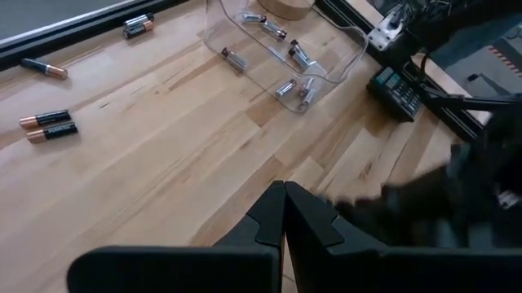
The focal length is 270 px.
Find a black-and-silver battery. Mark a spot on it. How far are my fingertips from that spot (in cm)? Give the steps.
Where the fingertips would meet: at (287, 194), depth ≈ 11.0 cm
Black-and-silver battery: at (271, 27), depth ≈ 53.3 cm
Ahead = object depth − fingertip depth = 53.3 − 11.0 = 42.3 cm
Right of the fingertips ≈ 0.7 cm
Down from the fingertips ≈ -26.6 cm
Straight-line distance = √(ahead² + right² + down²) = √(42.3² + 0.7² + (-26.6)²) = 50.0 cm
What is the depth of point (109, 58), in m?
0.392
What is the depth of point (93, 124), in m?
0.345
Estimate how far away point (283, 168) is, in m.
0.416
